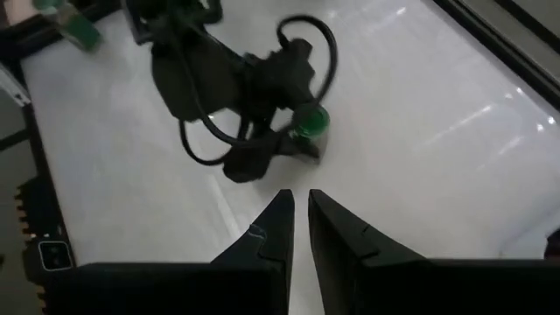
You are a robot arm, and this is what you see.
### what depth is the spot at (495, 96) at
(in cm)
Close to 43.1 centimetres.

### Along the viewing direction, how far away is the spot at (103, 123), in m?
Somewhere near 0.494 metres.

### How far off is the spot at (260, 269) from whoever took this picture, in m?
0.035 metres.

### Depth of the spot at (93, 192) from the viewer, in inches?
The depth is 17.8 inches.

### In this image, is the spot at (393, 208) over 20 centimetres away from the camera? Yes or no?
Yes

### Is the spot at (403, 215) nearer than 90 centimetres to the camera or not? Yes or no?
Yes

